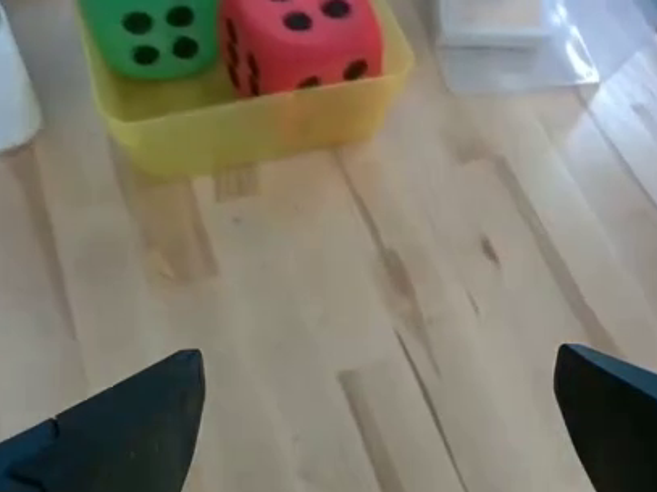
Operator: If I'm the end effector, what's the offset to the red block at (x=297, y=42) from my fingertips (metres)?
Robot: left by 0.04 metres / up by 0.08 metres / forward by 0.23 metres
Operator: In the left-right direction, how far is the yellow tray at (x=189, y=129) from the fingers (metres)?
Robot: left by 0.10 metres
Operator: how far in front of the tool tip is the yellow tray at (x=189, y=129), along the approach
Measure in metres.
Robot: about 0.22 metres
